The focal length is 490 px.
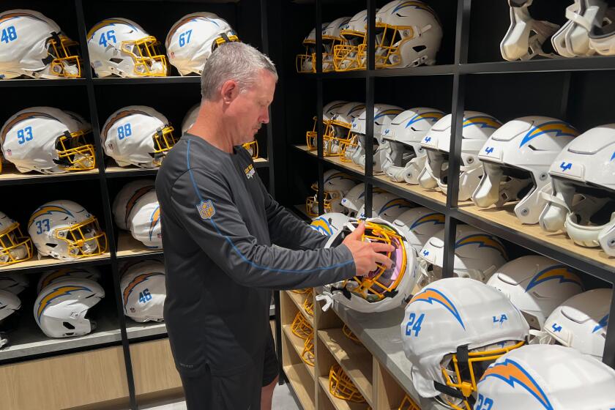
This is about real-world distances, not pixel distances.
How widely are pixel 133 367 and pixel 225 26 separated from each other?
188cm

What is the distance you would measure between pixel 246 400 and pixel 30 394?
156 cm

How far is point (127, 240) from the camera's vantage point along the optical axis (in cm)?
277

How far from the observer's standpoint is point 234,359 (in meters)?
1.55

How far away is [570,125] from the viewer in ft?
4.57

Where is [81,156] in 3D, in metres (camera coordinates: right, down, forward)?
(-1.13, -0.24, 2.44)

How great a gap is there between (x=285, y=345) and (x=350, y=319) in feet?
3.86

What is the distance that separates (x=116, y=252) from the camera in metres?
2.54

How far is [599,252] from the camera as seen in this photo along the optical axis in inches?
43.8

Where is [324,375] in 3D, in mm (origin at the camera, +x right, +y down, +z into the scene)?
(77, 762, 2188)

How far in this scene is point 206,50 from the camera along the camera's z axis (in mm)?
2395

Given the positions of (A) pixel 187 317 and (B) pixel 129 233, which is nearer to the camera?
(A) pixel 187 317

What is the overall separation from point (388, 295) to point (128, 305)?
5.28ft

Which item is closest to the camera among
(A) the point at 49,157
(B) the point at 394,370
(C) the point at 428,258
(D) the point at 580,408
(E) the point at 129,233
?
(D) the point at 580,408

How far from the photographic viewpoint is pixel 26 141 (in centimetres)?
229

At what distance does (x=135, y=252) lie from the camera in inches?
101

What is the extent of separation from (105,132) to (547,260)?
80.9 inches

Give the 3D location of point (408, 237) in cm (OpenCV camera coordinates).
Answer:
(41, 13, 199)

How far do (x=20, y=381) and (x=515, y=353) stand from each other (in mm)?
2451

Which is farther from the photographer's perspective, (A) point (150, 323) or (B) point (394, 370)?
(A) point (150, 323)

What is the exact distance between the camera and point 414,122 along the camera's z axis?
1918 millimetres

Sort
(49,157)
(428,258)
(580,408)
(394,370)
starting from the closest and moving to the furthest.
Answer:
(580,408)
(394,370)
(428,258)
(49,157)

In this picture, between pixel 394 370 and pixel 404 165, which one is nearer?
pixel 394 370
